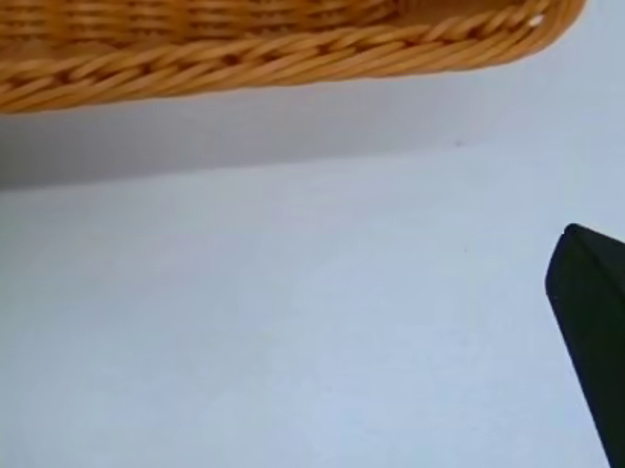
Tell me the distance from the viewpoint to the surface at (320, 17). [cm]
39.9

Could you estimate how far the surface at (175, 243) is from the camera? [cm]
38.2

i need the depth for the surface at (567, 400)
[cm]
39.9

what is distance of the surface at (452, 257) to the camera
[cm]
40.0

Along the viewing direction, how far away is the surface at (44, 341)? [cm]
36.6

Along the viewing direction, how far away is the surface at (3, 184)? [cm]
37.4

